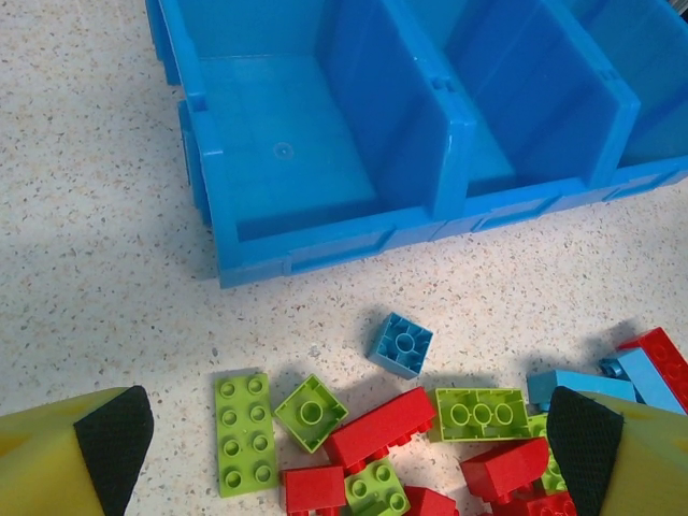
Q1. How far back is the surface at [428, 254] relative to the red brick at [382, 427], as seen by the camera? (in cm) Number only.
A1. 9.9

Q2. How far back is the upturned light blue brick at [401, 344] relative to the lime flat brick at [242, 430], as seen by the camera? (in cm) Number only.
A2. 4.3

Q3. Can you tell me which is farther away, the surface at [175, 205] or the surface at [227, 401]?
A3. surface at [175, 205]

Q4. How far is the surface at [272, 75] from where the picture was taken? (in cm) Number only.
A4. 37.5

